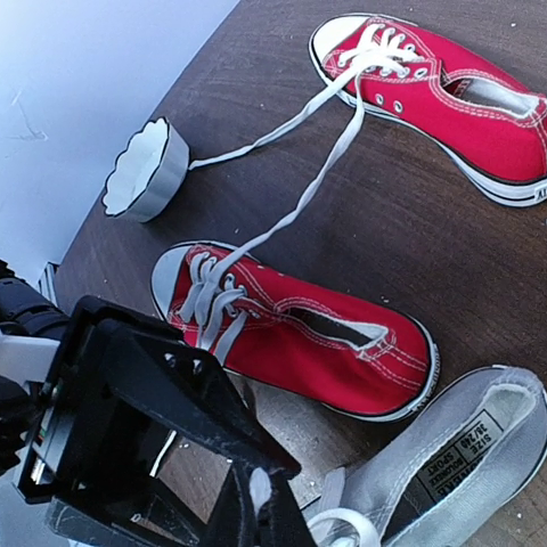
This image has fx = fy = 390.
1. Would the red sneaker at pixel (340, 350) need a longer hook than the grey shoe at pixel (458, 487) to pull it in to the camera?
yes
2. If this photo were mirrored horizontally, which would appear on the left, the red sneaker or the grey shoe?
the grey shoe
3. To switch this shot from landscape to portrait, suppose you rotate it a quarter turn to the right, clockwise. Would the red sneaker then sit above or below the grey shoe?
above
4. For a loop over y counting up from 0 in top-left-origin pixel coordinates, which is reached first, the grey shoe or the red sneaker?
the red sneaker
